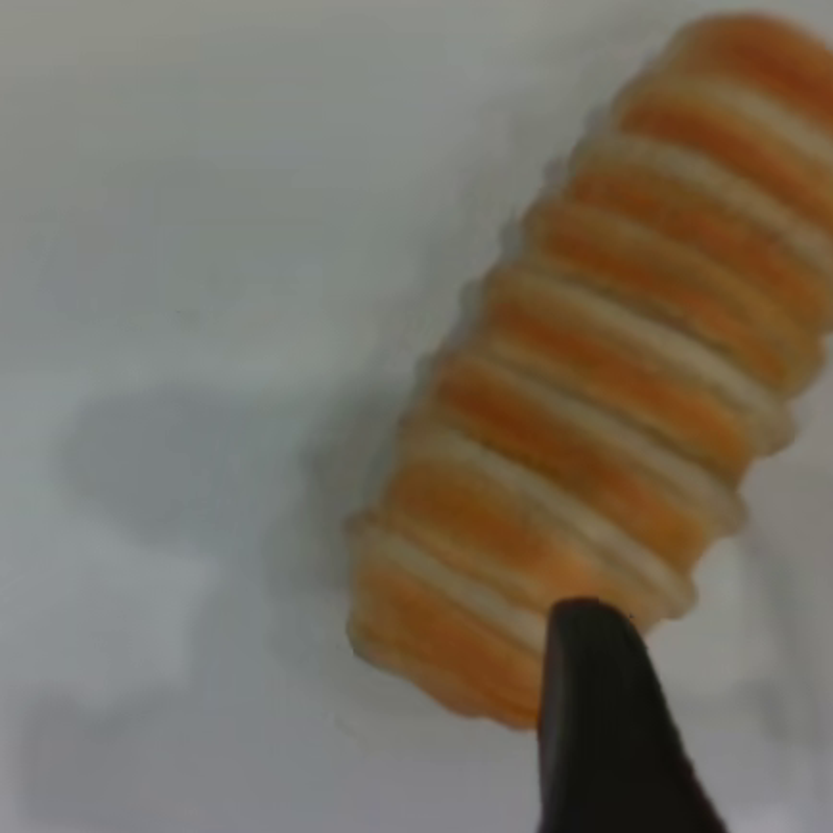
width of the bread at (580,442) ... 6.1 cm
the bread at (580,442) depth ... 20.9 cm
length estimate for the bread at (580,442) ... 14.3 cm
